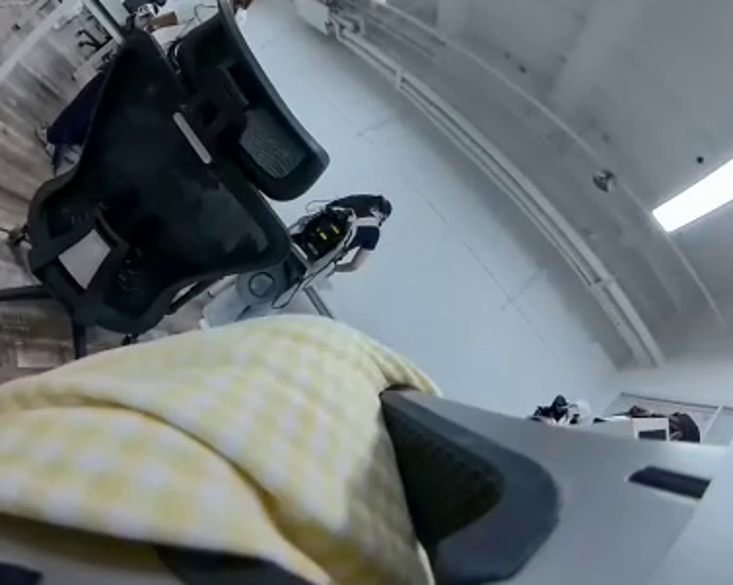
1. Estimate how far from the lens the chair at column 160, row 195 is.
0.47 m
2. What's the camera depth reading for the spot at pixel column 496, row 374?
2.65 m
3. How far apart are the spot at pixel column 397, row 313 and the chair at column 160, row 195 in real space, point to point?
2.42 m
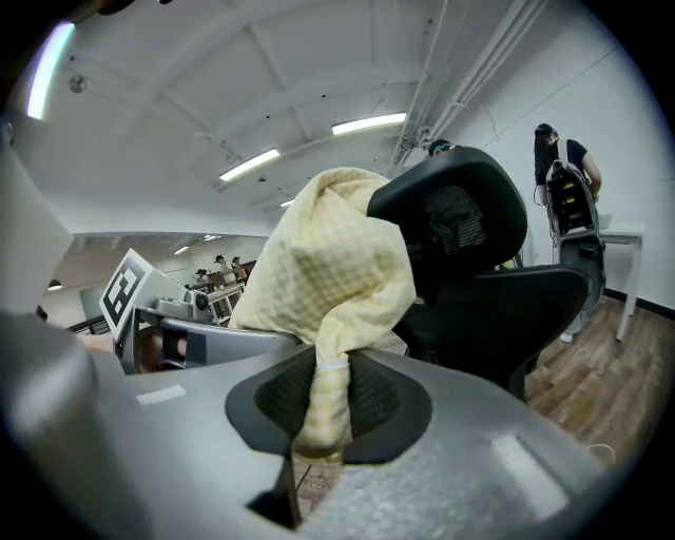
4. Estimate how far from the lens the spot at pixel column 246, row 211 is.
4.64 m
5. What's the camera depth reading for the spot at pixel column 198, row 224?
2.92 m
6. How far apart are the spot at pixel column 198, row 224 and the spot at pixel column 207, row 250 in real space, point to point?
2.45 m
